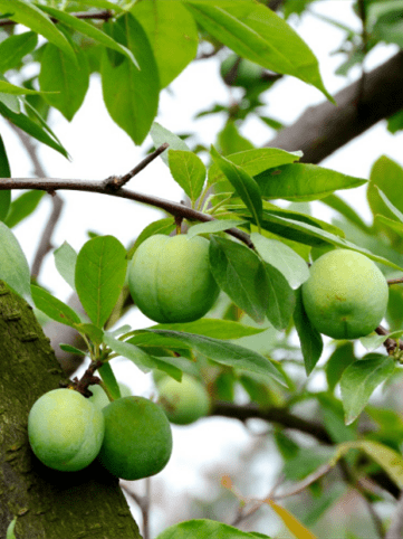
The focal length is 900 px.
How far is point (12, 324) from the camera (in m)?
0.451
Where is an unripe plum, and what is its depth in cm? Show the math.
Pixel: (345, 294)
Edge pixels: (337, 249), (353, 338)
Size in pixels = sqrt((353 - 337)**2 + (338 - 249)**2) = 90 px
Real size ~ 4.2 cm
Depth = focal length * real size / size in pixels = 900 * 4.2 / 90 = 42.0 cm
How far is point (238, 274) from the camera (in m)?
0.425
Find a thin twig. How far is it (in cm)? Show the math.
Pixel: (136, 169)
Edge pixels: (106, 187), (169, 144)
Size in pixels = sqrt((169 - 106)**2 + (187 - 144)**2) = 76 px
Real size ~ 3.4 cm
Depth = focal length * real size / size in pixels = 900 * 3.4 / 76 = 40.3 cm
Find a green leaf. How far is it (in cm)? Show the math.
Pixel: (317, 234)
Edge pixels: (264, 217), (401, 267)
Size in pixels = sqrt((401 - 264)**2 + (267 - 217)**2) = 146 px
Real size ~ 6.5 cm
Depth = focal length * real size / size in pixels = 900 * 6.5 / 146 = 40.1 cm
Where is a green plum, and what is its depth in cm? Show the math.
Pixel: (172, 279)
Edge pixels: (154, 235), (190, 321)
Size in pixels = sqrt((190 - 154)**2 + (321 - 235)**2) = 93 px
Real size ~ 4.4 cm
Depth = focal length * real size / size in pixels = 900 * 4.4 / 93 = 42.6 cm
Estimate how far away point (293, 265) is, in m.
0.379
